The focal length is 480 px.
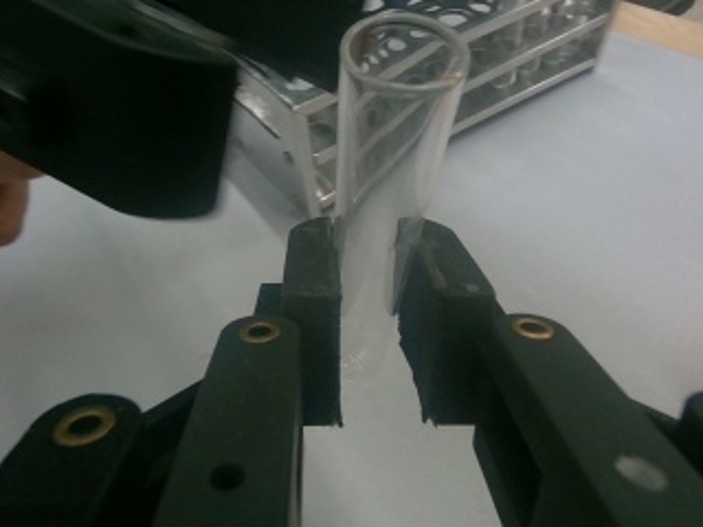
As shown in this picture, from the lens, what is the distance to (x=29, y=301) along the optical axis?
23.9 cm

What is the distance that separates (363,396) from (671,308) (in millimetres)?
144

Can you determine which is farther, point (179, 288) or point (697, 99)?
point (697, 99)

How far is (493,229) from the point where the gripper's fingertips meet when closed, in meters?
0.160

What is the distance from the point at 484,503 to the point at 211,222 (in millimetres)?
194

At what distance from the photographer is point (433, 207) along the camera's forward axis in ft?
0.878

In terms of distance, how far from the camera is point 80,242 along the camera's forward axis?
26.5 cm

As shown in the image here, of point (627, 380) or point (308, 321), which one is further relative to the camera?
point (627, 380)

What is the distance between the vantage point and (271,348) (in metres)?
0.069

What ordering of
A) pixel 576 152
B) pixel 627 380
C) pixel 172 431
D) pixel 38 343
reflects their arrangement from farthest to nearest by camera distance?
pixel 576 152 → pixel 38 343 → pixel 627 380 → pixel 172 431

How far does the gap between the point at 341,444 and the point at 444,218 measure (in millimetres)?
133

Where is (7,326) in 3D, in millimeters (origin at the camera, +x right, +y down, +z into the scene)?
(-172, 31, 230)

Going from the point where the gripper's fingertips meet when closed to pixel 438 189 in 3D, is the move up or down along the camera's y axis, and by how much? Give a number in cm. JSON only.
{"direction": "up", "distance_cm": 4.9}

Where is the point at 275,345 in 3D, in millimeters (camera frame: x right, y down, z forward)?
(-11, 12, 69)

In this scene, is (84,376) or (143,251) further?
(143,251)

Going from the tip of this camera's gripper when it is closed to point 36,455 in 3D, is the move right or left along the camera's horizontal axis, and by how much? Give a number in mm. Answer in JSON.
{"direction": "left", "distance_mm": 40}

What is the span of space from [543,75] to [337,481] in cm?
28.2

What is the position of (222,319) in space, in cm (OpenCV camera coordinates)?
(-6.2, 2.7, 22.6)

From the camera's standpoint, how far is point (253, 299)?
0.766 feet

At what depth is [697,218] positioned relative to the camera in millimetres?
251

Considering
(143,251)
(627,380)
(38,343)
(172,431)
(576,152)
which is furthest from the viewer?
(576,152)

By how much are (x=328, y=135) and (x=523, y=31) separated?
14.5 centimetres

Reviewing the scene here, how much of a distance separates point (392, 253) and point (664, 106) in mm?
321

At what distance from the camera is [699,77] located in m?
0.333

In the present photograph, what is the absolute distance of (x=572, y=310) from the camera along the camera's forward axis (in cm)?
22.0

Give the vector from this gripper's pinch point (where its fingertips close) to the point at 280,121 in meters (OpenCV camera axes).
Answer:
(-0.039, -0.075, 0.116)

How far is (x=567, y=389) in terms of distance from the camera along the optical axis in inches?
2.40
